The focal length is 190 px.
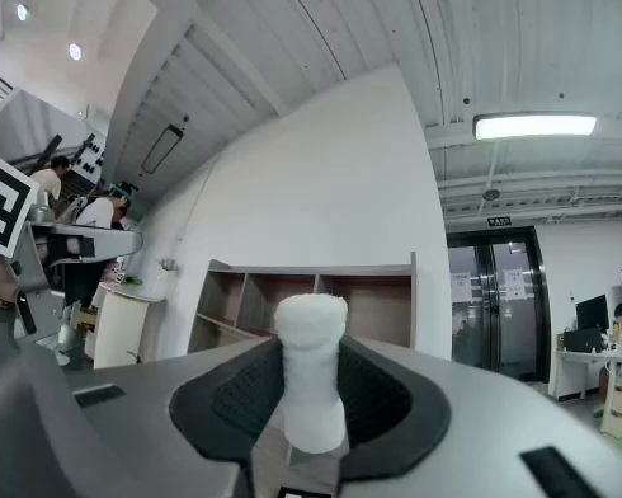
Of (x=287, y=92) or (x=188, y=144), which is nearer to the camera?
(x=287, y=92)

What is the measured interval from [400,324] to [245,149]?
179.8 centimetres

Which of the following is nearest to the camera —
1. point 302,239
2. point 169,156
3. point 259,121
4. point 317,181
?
point 302,239

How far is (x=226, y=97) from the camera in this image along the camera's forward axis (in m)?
1.475

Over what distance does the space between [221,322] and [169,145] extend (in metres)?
2.070

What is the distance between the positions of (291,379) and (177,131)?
2315 mm

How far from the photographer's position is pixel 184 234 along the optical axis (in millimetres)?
1567

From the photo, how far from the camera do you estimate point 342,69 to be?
1.158 m

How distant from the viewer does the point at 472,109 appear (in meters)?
1.145

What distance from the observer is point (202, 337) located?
79.9 centimetres

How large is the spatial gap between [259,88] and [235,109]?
552 mm

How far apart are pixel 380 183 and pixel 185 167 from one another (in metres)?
2.904

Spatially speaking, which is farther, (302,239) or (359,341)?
(302,239)

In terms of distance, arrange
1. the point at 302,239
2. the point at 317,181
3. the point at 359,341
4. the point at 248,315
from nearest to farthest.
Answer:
the point at 359,341
the point at 248,315
the point at 302,239
the point at 317,181

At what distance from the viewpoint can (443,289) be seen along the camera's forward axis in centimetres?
45.9

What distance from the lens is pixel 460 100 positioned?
1.122 metres

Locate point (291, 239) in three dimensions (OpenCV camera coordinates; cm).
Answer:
(-8.6, -4.1, 82.9)

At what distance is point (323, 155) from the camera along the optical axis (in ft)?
3.122

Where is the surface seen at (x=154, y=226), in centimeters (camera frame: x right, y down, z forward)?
(-245.5, -32.8, 250.4)

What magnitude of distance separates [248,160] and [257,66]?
830 mm

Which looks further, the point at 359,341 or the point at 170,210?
the point at 170,210

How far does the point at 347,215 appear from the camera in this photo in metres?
0.725

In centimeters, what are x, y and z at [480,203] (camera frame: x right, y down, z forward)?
(234.8, -60.6, 209.3)
